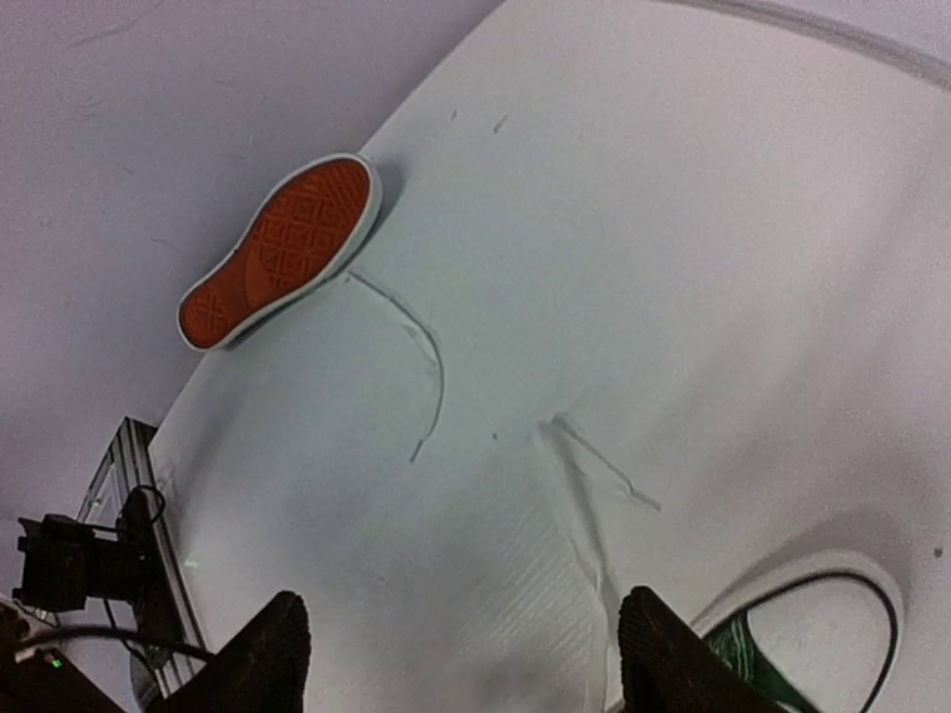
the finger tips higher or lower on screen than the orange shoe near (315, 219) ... lower
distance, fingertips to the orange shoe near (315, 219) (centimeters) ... 38.6
